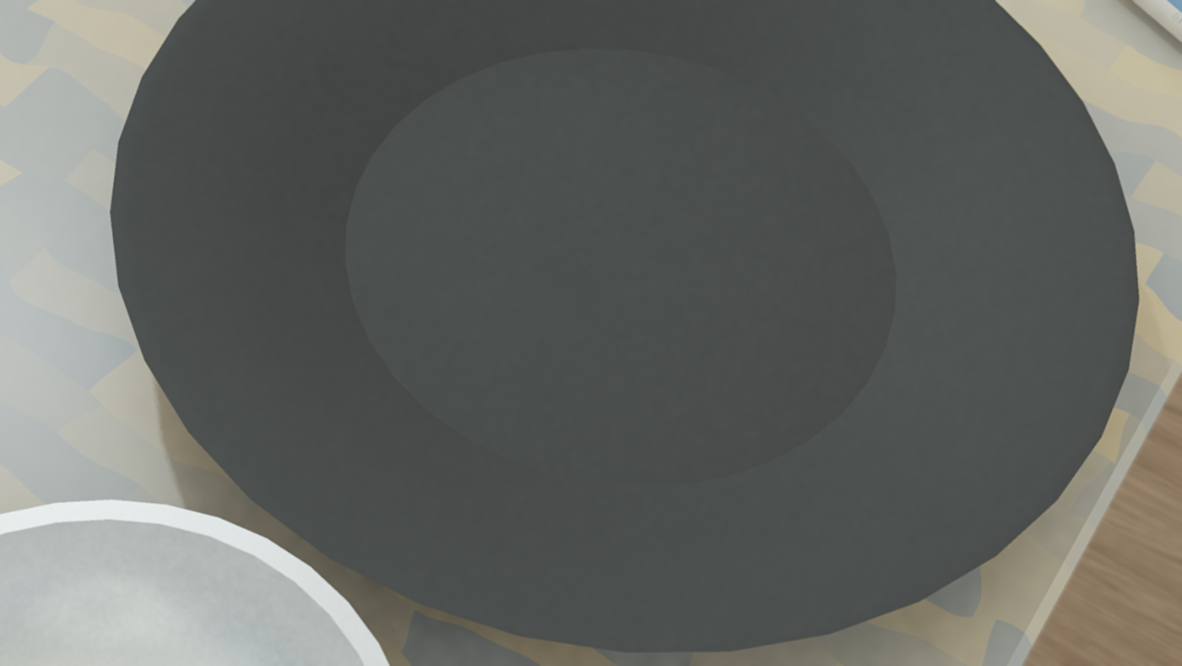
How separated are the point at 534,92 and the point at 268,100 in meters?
0.049

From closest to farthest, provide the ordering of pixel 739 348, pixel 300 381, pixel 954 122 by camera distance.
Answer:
pixel 300 381
pixel 739 348
pixel 954 122

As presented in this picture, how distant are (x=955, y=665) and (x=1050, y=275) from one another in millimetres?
69

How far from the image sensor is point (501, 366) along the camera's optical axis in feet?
0.991

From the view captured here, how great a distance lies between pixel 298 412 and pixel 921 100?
0.129 metres

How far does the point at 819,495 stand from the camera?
287mm

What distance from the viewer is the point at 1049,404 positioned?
11.49 inches

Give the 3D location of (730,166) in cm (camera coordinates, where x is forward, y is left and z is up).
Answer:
(33.2, -2.5, 3.0)

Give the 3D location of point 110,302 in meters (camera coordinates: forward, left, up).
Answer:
(0.307, 0.079, 0.005)

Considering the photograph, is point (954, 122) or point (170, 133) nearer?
point (170, 133)

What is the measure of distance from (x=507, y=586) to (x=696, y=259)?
0.261 feet

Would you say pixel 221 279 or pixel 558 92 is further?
pixel 558 92

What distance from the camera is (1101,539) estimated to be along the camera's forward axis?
1.161 metres

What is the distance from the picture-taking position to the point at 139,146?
0.301 m

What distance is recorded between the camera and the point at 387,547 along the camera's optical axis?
264 mm

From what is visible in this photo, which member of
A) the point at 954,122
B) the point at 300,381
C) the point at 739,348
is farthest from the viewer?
the point at 954,122

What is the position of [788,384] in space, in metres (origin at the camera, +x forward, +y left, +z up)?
(0.306, -0.032, -0.009)

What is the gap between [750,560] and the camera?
27.5cm

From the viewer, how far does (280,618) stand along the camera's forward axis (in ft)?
0.851

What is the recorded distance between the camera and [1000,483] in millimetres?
282

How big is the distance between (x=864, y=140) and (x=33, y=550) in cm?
16.2

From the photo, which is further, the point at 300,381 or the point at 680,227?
the point at 680,227

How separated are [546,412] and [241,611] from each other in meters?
0.061
